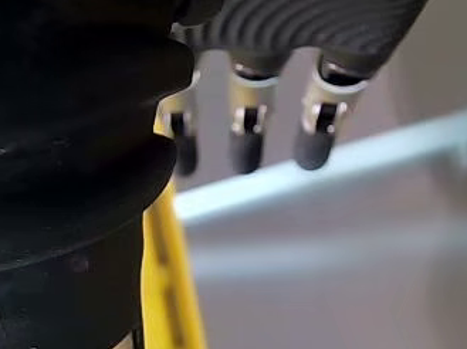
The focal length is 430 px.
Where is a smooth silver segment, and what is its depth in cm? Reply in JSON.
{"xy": [247, 91], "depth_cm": 16.5}
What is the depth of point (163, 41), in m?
0.06
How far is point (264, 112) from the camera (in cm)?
17.9
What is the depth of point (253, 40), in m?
0.10
